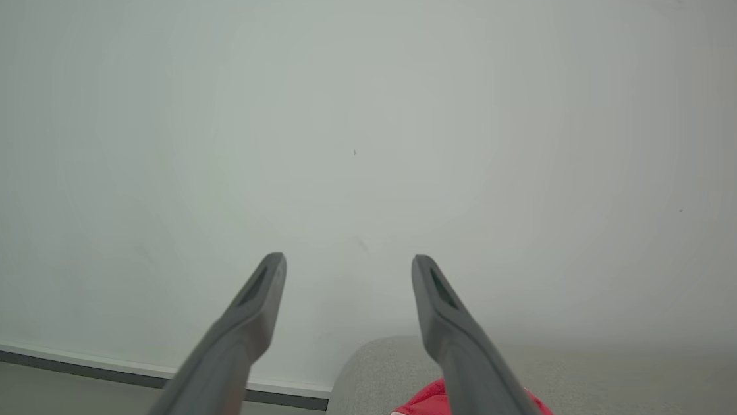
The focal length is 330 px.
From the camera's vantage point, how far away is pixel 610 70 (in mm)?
482

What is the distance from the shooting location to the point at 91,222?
23.35 inches

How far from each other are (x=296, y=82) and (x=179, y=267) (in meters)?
0.424

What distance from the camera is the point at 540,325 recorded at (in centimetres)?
61.1

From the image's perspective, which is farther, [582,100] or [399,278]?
[399,278]

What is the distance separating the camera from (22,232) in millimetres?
605

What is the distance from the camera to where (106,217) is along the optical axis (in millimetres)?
589

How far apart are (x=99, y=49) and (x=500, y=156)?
2.186ft

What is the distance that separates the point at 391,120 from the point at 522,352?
399 mm

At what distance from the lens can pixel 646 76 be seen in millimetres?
481

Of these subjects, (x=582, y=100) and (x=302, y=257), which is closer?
(x=582, y=100)

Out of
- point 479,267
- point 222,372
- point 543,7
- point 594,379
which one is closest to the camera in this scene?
point 222,372

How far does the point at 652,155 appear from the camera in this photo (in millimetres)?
508

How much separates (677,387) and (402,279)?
1.327 feet

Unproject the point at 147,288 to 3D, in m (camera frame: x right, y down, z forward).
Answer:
(-0.467, 0.168, 0.630)

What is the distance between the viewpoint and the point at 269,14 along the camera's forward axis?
48.8cm

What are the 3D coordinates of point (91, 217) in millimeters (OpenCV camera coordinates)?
(-543, 17, 590)

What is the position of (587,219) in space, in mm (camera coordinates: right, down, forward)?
(365, 20, 544)

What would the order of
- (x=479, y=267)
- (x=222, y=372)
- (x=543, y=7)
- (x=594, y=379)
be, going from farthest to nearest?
1. (x=479, y=267)
2. (x=543, y=7)
3. (x=594, y=379)
4. (x=222, y=372)

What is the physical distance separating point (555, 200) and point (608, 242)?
126mm

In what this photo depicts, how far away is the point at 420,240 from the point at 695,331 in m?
0.571

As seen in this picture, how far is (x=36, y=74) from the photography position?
52.1cm

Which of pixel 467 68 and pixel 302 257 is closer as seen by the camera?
pixel 467 68
